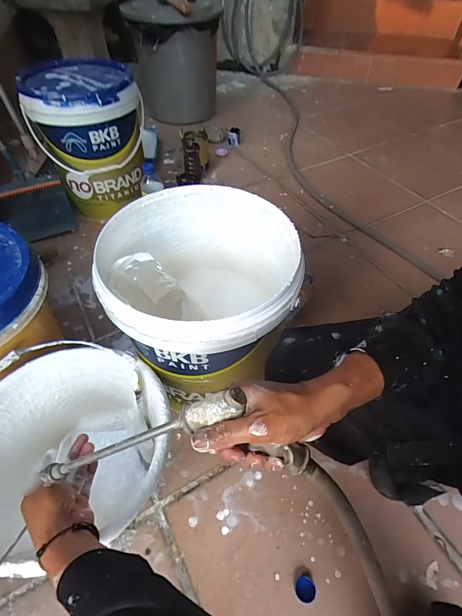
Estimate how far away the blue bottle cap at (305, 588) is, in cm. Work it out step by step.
Edges: (305, 574), (305, 603)
Physical size: about 4.6 cm
Apparent size = 603 - 574 = 29 px
Focal length: about 330 px
Distance = focal length * physical size / apparent size = 330 * 4.6 / 29 = 52.3 cm
